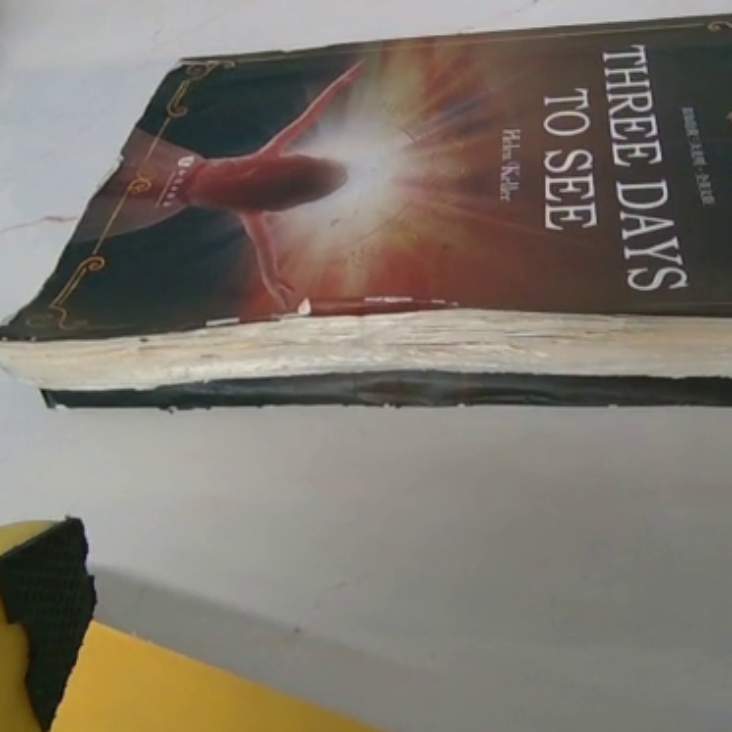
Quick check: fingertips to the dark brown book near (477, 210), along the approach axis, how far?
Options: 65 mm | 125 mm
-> 125 mm
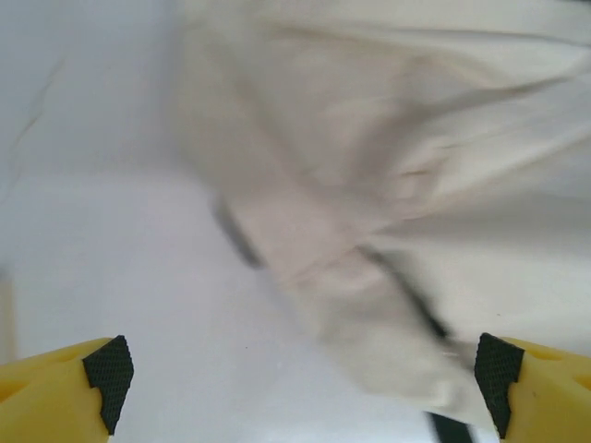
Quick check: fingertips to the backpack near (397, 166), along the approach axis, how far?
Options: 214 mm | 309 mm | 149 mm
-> 149 mm
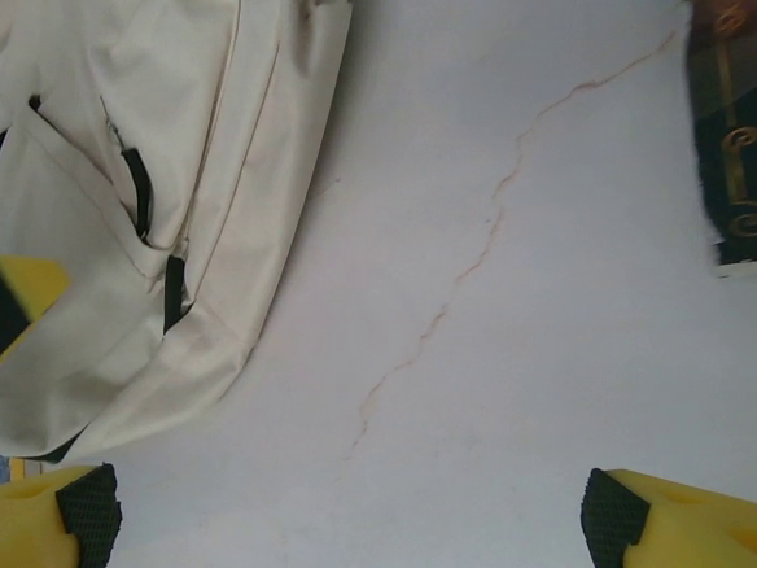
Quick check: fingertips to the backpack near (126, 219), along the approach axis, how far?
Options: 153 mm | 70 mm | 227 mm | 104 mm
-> 227 mm
